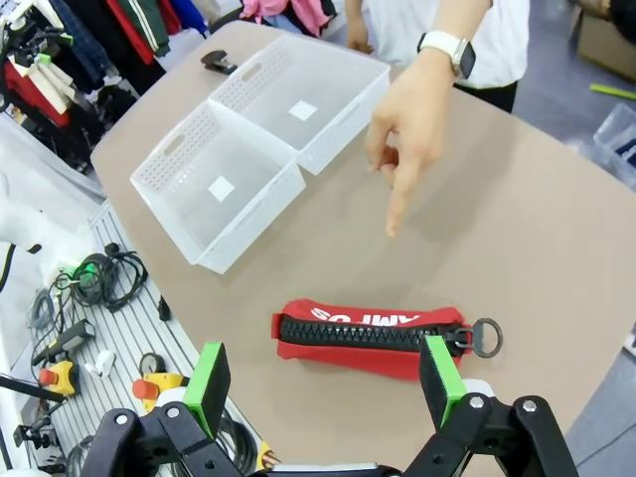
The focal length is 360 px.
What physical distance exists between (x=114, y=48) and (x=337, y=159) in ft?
5.51

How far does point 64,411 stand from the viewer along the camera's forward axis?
2.352ft

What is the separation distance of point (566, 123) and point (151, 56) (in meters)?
2.15

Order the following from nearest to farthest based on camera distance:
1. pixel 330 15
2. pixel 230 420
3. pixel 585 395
pixel 585 395
pixel 230 420
pixel 330 15

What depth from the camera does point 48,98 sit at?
1.42m

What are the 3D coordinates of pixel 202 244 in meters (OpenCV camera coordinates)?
(-0.193, -0.001, 0.583)

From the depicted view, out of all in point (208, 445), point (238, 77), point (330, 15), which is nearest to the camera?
point (208, 445)

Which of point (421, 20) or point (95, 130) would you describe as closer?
point (421, 20)

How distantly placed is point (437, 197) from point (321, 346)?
10.53 inches

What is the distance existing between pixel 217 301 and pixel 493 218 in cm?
41.4

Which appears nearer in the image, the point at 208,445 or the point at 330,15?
the point at 208,445

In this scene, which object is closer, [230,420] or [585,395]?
[585,395]

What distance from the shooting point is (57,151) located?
2123 mm

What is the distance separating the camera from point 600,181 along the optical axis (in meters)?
0.40

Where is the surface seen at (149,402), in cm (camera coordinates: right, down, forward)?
(-30.7, 28.7, 56.7)

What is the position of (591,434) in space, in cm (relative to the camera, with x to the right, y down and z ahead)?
(97.6, 67.5, 89.0)

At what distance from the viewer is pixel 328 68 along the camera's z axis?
633 mm

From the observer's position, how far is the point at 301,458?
394mm

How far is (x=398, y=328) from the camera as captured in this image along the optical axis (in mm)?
332

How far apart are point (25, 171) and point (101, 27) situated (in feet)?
2.75

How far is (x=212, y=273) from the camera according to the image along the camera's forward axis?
55.4cm

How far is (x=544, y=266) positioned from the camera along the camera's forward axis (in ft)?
1.29

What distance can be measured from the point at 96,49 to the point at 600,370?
2190mm
